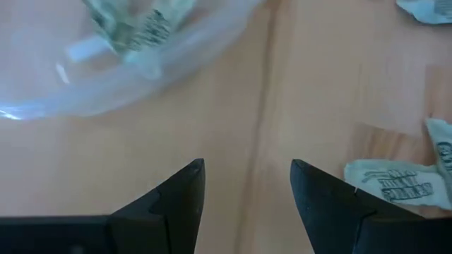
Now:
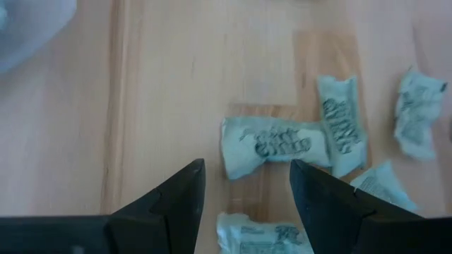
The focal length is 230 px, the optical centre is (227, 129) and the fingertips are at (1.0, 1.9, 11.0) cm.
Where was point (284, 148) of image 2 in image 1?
[407, 192]
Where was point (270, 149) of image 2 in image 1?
[395, 192]
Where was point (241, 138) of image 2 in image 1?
[364, 181]
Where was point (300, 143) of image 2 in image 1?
[421, 187]
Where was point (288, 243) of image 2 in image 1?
out of view
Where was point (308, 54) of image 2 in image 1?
[439, 94]
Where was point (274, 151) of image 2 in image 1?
[399, 195]
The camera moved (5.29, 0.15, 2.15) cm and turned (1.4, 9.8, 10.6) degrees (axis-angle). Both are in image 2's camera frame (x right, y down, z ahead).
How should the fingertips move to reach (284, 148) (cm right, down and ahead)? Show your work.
Same point in image 1: (407, 192)
Lens distortion: small
Corrected for the turn = (407, 192) rotated by (-1.4, -9.8, -10.6) degrees = (359, 163)
Disparity in x = 359 - 284 = 75 px
Pixels from centre = 359 - 227 = 132 px
Depth = (focal length * move right - pixels from centre * move ahead) / disparity = (230 * 5.29 - 132 * 2.15) / 75 = (1216.7 - 283.8) / 75 = 932.9 / 75 = 12.4 cm
Right of the camera = (x - centre x) * depth / focal length = (284 - 227) * 12.4 / 230 = 3.1 cm
Down from the camera = (y - centre y) * depth / focal length = (148 - 129) * 12.4 / 230 = 1.0 cm
Offset = (right, down, depth) - fingertips = (3.1, 1.0, 12.4) - (1.0, 1.9, 11.0) = (2.1, -0.9, 1.4) cm
Between the fingers? no
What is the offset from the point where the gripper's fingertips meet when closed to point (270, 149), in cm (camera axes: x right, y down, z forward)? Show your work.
Same point in image 1: (395, 192)
Lens distortion: small
Corrected for the turn = (395, 192) rotated by (-1.4, -9.8, -10.6) degrees = (350, 166)
Disparity in x = 350 - 270 = 80 px
Pixels from centre = 350 - 227 = 123 px
Depth = (focal length * move right - pixels from centre * move ahead) / disparity = (230 * 5.29 - 123 * 2.15) / 80 = (1216.7 - 264.45) / 80 = 952.25 / 80 = 11.9 cm
Right of the camera = (x - centre x) * depth / focal length = (270 - 227) * 11.9 / 230 = 2.2 cm
Down from the camera = (y - centre y) * depth / focal length = (149 - 129) * 11.9 / 230 = 1.0 cm
Offset = (right, down, depth) - fingertips = (2.2, 1.0, 11.9) - (1.0, 1.9, 11.0) = (1.2, -0.9, 0.9) cm
Between the fingers? maybe
